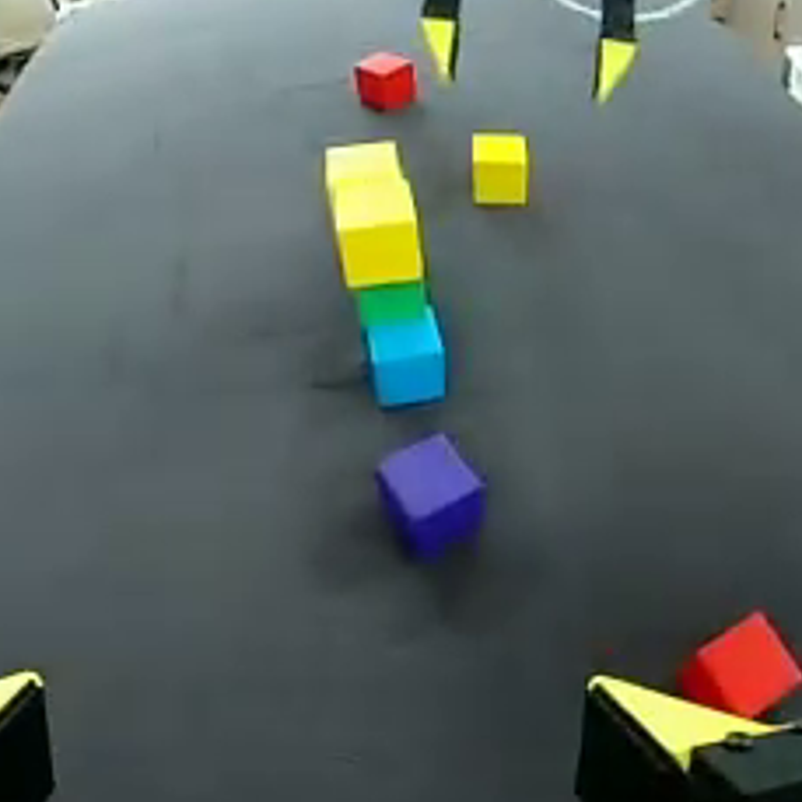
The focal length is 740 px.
To line the small purple cube @ [436, 499] up horizontally with the red cube @ [740, 674] in the image, which way should it slide, left or right?
right
Rejecting the object shown lower in the frame, which of the yellow cube @ [372, 211] or the small purple cube @ [436, 499] would be chosen?
the yellow cube
If the box drawn around the red cube @ [740, 674] is expanded until it covers the blue cube @ [404, 348] too, which vertical edge of the box stays where it was, the right or left one?
right
